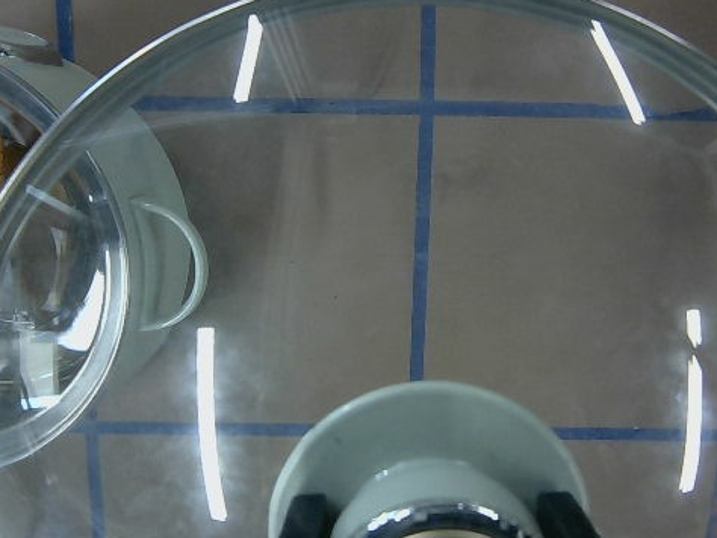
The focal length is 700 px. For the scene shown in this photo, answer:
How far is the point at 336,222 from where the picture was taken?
0.494 meters

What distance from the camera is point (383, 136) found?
18.93 inches

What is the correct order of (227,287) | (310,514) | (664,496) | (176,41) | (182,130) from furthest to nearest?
(664,496) → (227,287) → (182,130) → (176,41) → (310,514)

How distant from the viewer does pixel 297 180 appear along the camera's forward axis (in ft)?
1.602

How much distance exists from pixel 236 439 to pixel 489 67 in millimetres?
308

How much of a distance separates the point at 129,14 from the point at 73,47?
0.146 ft

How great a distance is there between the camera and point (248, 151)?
18.87 inches

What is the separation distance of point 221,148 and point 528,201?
0.704 feet

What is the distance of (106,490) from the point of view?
1.386 ft

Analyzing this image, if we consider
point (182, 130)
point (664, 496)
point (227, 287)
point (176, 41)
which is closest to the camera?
point (176, 41)

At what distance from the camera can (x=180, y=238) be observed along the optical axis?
0.421 metres

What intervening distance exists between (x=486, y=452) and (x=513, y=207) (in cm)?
35.9

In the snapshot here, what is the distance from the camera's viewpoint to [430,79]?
472 millimetres

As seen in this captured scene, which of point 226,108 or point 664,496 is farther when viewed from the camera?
point 664,496

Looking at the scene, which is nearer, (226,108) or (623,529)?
(226,108)

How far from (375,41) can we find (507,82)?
0.093 m

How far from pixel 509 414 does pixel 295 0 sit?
0.349 feet

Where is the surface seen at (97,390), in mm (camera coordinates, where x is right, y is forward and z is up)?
(-137, 373, -64)

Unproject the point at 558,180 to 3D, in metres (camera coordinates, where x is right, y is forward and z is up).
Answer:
(0.140, 0.483, 0.062)

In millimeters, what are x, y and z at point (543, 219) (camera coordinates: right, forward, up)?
(131, 489, 35)

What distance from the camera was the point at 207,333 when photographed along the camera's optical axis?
0.496 metres

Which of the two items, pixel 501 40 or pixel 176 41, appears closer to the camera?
pixel 176 41

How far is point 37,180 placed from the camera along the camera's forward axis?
168 mm
